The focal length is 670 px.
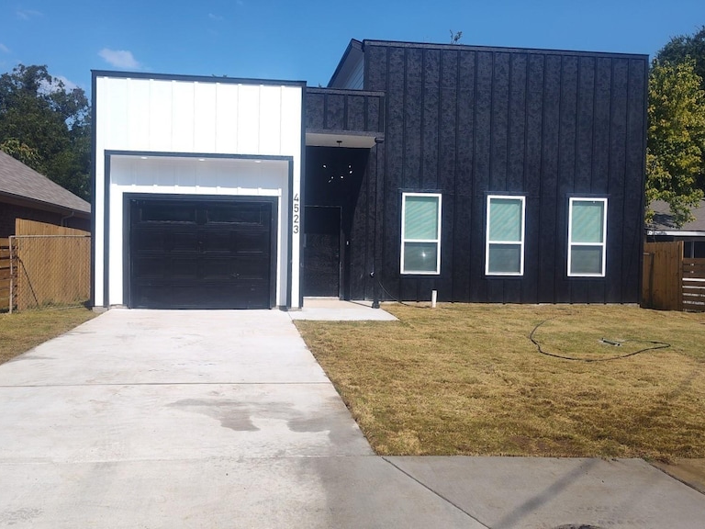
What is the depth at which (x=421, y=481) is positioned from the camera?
4.67 metres

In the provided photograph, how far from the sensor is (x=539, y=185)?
16698 mm

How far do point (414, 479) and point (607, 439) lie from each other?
198cm

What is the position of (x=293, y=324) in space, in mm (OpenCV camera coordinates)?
(-1075, 1088, 12132)

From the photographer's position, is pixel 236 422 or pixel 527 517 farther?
pixel 236 422

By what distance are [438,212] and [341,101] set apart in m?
3.61

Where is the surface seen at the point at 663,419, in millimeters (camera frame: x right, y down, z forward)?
(2879, 1436, 6401)

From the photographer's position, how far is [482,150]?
1644cm

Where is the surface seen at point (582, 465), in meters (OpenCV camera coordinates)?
(1.71, 1.50, 5.11)

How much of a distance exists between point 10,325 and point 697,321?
1364 cm

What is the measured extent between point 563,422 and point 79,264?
1306cm

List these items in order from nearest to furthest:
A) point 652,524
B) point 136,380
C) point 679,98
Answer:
point 652,524 → point 136,380 → point 679,98

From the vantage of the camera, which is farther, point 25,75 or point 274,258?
point 25,75

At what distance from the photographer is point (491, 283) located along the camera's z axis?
16.6 metres

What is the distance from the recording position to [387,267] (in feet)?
53.0

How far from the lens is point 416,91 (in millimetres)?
15998

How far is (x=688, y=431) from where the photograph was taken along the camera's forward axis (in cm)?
604

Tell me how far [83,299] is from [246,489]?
43.8 ft

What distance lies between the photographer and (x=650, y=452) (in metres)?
5.44

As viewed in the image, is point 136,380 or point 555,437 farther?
point 136,380

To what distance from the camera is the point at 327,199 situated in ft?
53.4

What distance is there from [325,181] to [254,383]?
30.9 feet

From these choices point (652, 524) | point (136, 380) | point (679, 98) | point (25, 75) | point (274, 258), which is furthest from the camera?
point (25, 75)
